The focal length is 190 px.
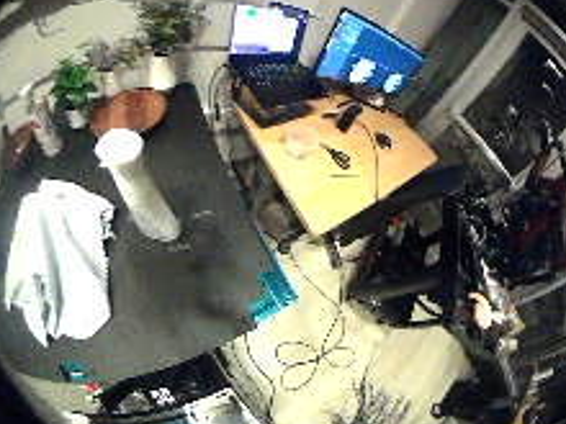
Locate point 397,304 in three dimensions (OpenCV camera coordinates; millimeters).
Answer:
(717, 627, 1076)

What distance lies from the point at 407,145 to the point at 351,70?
22.63 inches

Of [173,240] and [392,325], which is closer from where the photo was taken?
[173,240]

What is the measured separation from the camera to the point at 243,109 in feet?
2.219

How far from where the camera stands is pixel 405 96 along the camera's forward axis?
6.488 ft

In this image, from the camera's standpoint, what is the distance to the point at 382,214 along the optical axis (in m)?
0.716

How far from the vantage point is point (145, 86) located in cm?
59.6

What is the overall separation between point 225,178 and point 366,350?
141.6 cm

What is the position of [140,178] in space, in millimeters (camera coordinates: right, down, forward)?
(-194, -38, 226)

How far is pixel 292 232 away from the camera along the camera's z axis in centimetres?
135.8

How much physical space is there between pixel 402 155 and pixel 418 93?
6.195 ft

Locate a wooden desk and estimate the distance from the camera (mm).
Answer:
(335,168), 676 mm

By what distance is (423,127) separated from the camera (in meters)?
1.302

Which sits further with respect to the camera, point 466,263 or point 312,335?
point 312,335

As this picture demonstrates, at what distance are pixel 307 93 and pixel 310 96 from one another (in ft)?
0.050

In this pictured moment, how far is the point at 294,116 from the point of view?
0.745 metres

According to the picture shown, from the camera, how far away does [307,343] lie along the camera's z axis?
107.1 cm
